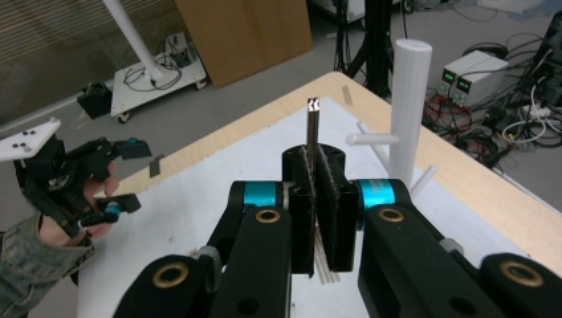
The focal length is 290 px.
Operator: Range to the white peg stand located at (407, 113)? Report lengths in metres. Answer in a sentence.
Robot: The z-distance from the camera to the white peg stand located at (407, 113) is 0.19 m.
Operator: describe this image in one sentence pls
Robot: A black gripper with blue bands holds a thin upright item over a white-covered table, with a white pegged post behind it and a person's hand holding another gripper device on the left.
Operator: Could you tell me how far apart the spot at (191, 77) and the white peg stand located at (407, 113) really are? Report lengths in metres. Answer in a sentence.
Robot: A straight line from the spot at (191, 77) to the white peg stand located at (407, 113) would be 2.02 m long.
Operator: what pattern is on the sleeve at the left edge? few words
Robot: mottled, camouflage-like
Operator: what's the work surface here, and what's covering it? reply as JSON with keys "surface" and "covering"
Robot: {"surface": "light wooden table", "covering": "white sheet"}
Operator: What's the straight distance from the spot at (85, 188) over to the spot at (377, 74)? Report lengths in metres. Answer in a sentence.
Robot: The Euclidean distance from the spot at (85, 188) to the spot at (377, 74) measures 1.37 m.
